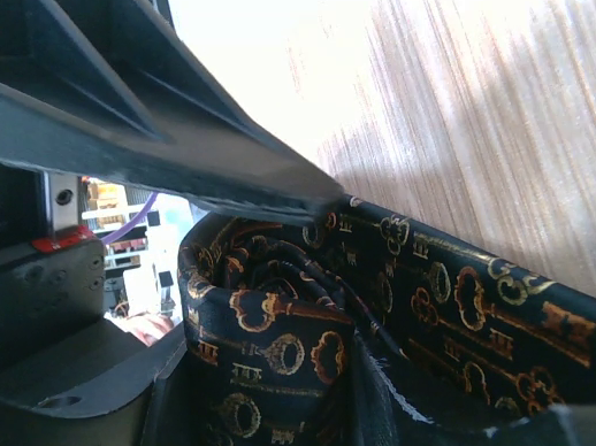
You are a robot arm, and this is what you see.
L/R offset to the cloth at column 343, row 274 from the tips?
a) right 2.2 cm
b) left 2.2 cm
a
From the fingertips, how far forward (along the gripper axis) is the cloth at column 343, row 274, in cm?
0.9 cm
